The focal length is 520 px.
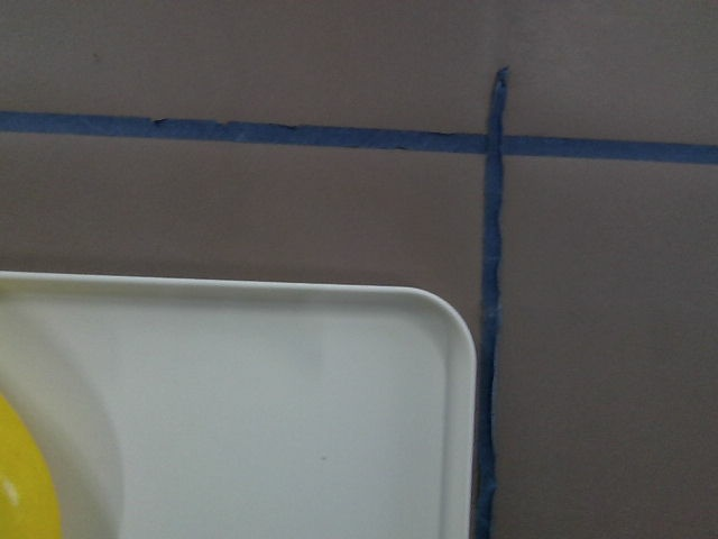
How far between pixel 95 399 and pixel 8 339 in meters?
0.05

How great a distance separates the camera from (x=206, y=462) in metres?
0.24

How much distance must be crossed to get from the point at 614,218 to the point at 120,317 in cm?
24.4

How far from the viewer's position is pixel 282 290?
24.2 cm

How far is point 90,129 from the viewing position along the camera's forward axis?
0.25 meters

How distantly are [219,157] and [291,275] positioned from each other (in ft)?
0.22

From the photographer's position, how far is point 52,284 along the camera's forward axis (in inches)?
9.34

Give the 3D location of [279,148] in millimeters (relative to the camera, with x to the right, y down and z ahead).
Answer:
(-39, -60, 254)

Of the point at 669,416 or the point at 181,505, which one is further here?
the point at 669,416

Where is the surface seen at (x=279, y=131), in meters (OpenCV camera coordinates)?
(-0.039, -0.069, 0.254)

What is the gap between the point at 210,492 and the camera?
23.8 centimetres

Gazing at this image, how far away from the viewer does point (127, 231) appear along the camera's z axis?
24.5cm

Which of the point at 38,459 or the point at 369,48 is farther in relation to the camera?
the point at 369,48

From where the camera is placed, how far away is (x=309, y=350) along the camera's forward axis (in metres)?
0.25

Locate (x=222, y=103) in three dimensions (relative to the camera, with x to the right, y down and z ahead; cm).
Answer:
(-6.6, -8.2, 25.3)

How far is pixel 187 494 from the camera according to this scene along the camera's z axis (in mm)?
237

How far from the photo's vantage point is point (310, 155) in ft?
0.83

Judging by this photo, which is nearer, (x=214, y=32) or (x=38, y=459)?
(x=38, y=459)

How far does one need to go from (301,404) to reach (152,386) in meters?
0.07

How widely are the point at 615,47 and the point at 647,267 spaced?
0.12 metres
